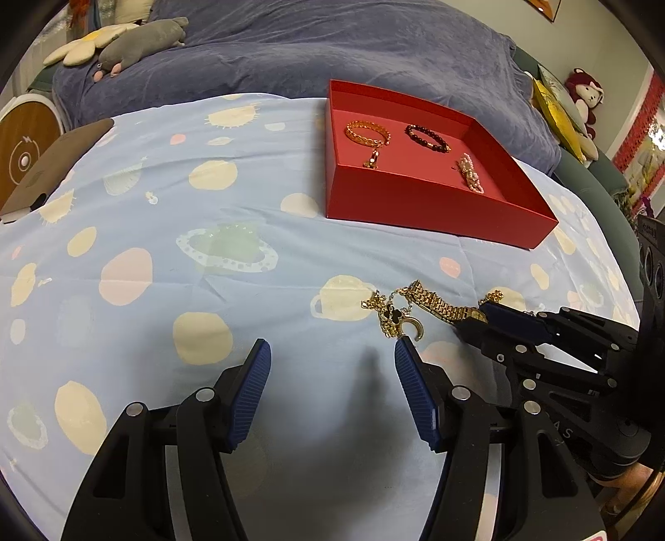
Q: Please verify whether the lens is less than 40 cm from the spot at (521, 116).
1) No
2) Yes
A: 1
Q: distance camera the spot at (375, 455)
1) 23.8 cm
2) 11.0 cm
A: 2
Q: How far is it from the spot at (510, 348) over to the spot at (343, 147)?
1) 42.3 cm
2) 24.7 cm
3) 72.3 cm
4) 14.5 cm
A: 2
Q: From where this photo was taken, how far away is the spot at (343, 147)?
1) 25.6 cm
2) 40.2 cm
A: 1
Q: I'd like the distance from the camera to the spot at (248, 308).
1) 14.1 cm
2) 9.9 cm
A: 1
Q: How far is the spot at (439, 97) beyond the spot at (510, 348) as seen from the camera?
1) 53.6 cm
2) 83.0 cm
3) 128.4 cm
A: 1
Q: Distance of the spot at (521, 116) relative to the spot at (279, 452)?
1) 88.4 cm
2) 56.4 cm
3) 217.0 cm
4) 138.5 cm
A: 4
